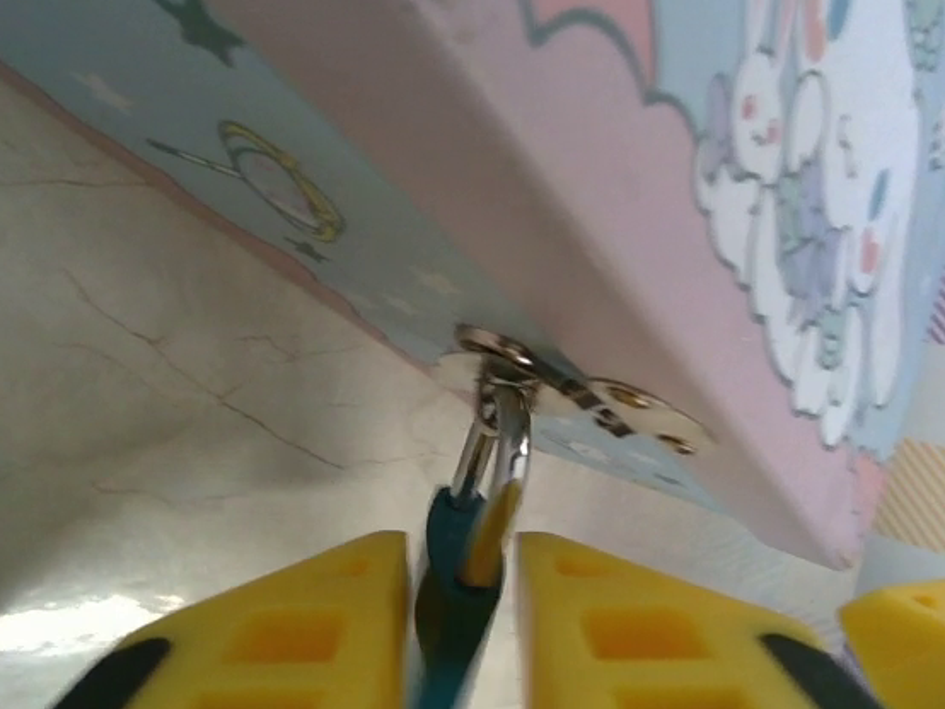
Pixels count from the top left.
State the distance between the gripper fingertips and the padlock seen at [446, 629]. Approx. 0.014m
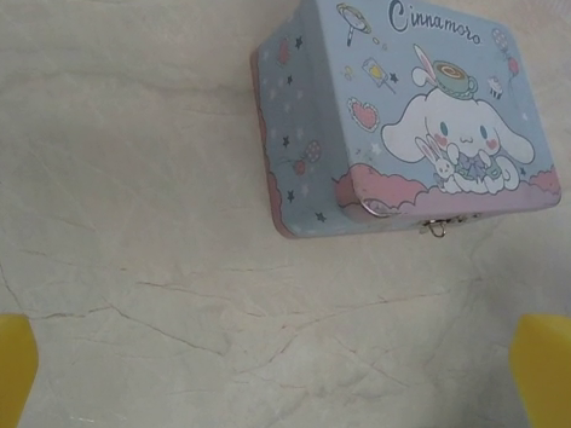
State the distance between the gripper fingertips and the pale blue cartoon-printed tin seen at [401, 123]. Approx. 0.170m
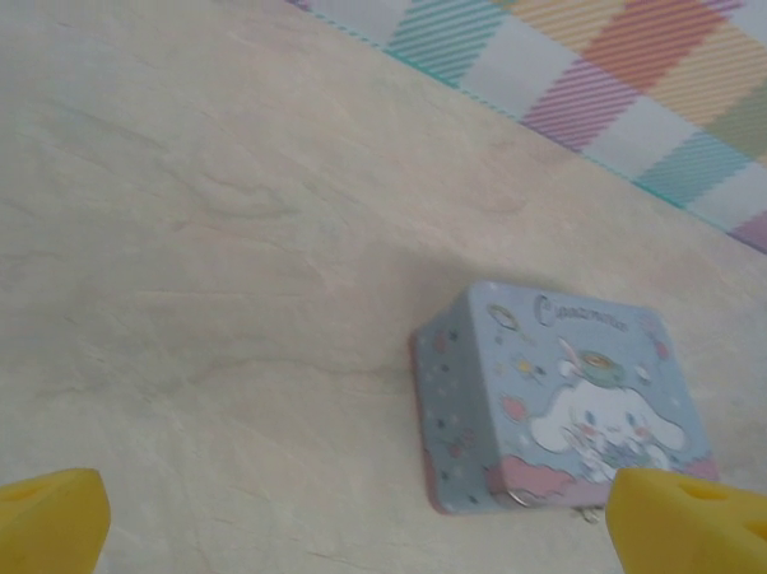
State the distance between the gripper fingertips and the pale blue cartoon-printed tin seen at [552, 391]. Approx. 0.223m
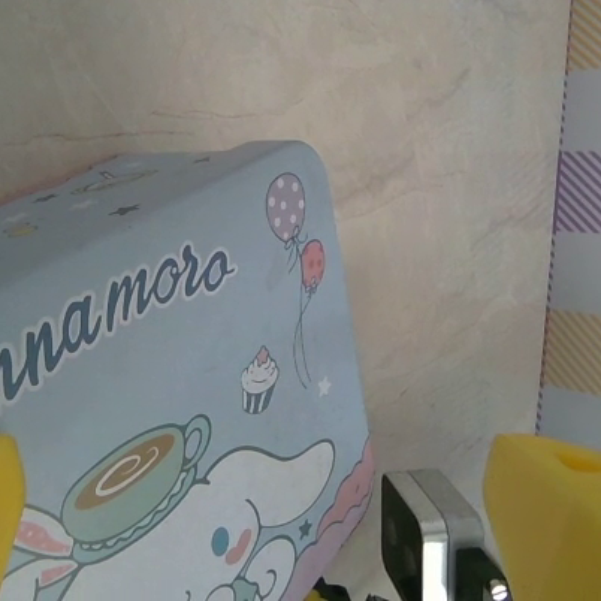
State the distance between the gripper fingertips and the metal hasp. Approx. 0.141m
